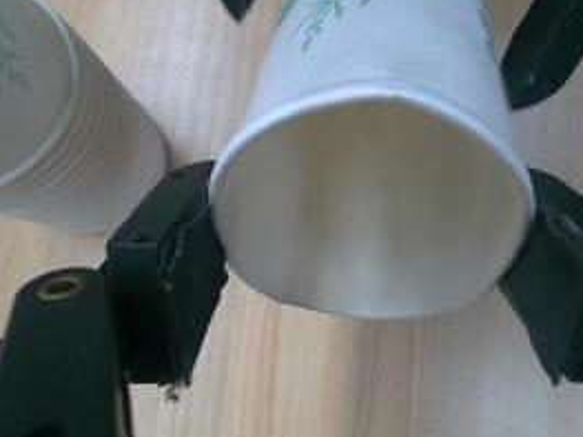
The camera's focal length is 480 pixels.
Input: What distance is there between the point at [493, 3] and the point at [284, 380]? Use m. Leave out the unit.
Output: 0.232
Input: Tell me how far into the scene the point at [493, 3] sits, measured from the camera. Use m. Leave out the unit.
Output: 0.260
Input: The point at [193, 1] is how far from the camera? Use m. Leave out the unit.
Output: 0.261
Input: For the log: distance between the point at [295, 316] and the point at [213, 112]? Use m. Leave out the unit.
Output: 0.112
